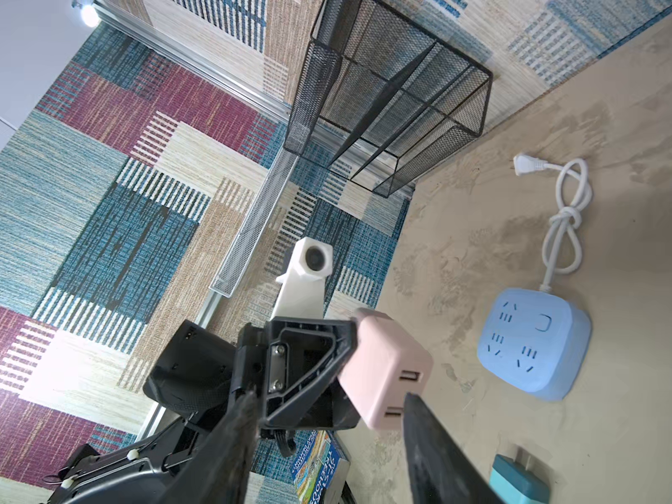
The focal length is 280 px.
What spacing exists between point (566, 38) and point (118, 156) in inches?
35.90

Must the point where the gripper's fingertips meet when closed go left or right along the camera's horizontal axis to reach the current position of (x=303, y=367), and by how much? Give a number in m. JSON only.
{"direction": "left", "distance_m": 0.022}

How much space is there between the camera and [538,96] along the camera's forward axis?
0.501 metres

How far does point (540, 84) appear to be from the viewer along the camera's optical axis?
0.485 meters

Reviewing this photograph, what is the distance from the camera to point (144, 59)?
72.3 cm

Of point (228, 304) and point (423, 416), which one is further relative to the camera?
point (228, 304)

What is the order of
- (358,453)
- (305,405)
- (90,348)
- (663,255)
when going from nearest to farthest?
(305,405)
(663,255)
(358,453)
(90,348)

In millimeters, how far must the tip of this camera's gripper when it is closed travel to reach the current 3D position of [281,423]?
115

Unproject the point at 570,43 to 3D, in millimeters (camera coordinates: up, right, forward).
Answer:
(286, 345, 424)

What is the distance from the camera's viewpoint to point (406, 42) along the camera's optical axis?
50.2 cm

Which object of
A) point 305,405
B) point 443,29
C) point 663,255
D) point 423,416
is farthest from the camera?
point 443,29

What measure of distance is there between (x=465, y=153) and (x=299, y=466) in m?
0.793

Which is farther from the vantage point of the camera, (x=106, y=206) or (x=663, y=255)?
(x=106, y=206)

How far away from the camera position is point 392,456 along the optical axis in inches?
18.49

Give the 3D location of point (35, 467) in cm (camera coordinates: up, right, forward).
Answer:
(-41.4, -62.1, 57.0)

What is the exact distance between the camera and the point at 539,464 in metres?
0.278

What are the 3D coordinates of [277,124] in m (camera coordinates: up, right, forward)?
(0.346, -0.170, 0.816)

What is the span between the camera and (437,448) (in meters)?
0.072

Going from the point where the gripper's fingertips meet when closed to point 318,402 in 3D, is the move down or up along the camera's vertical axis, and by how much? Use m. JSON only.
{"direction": "down", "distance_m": 0.054}

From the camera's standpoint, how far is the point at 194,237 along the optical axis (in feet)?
2.335

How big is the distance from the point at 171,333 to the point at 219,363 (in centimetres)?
51.1

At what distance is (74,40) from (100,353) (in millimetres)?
829

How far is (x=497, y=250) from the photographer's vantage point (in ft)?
1.431

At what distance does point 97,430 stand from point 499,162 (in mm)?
970

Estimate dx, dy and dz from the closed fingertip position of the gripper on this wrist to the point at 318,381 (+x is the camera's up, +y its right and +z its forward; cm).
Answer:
(-2.6, -0.9, 8.4)

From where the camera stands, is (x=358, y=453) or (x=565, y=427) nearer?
(x=565, y=427)

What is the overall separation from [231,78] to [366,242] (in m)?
0.567
